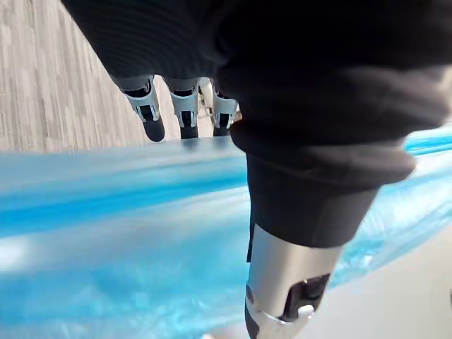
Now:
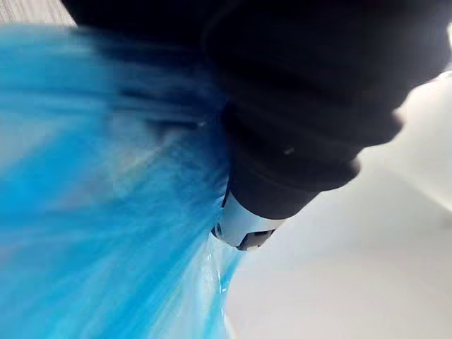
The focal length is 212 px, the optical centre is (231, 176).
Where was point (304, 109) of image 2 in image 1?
on the gripper
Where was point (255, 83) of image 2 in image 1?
on the gripper
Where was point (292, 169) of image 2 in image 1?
moved
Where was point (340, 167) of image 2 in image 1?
on the gripper
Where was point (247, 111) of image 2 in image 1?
on the gripper
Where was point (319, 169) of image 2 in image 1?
on the gripper
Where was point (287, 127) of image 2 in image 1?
on the gripper
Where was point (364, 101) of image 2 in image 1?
on the gripper
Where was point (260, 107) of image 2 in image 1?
on the gripper
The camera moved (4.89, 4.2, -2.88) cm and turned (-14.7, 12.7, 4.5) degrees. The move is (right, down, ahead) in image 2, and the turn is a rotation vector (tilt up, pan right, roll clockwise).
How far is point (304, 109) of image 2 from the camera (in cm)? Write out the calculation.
Match in image 1: it moves with the camera, so can't triangulate
Depth by eye ≈ 7.2 cm
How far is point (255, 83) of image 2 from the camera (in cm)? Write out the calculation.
Match in image 1: it moves with the camera, so can't triangulate
Depth by eye ≈ 7.3 cm
